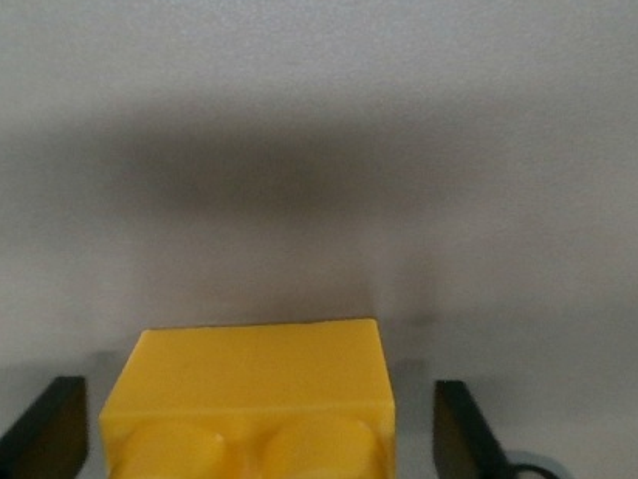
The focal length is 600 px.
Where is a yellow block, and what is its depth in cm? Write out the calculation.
Pixel: (256, 427)
Edges: (101, 425), (394, 425)
Apparent size = 394 − 101 = 293 px
True size ≈ 5.8 cm
Distance = focal length × true size / apparent size = 600 × 5.8 / 293 = 11.9 cm
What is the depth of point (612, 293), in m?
0.150
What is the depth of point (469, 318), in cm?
15.1
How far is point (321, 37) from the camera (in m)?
0.135
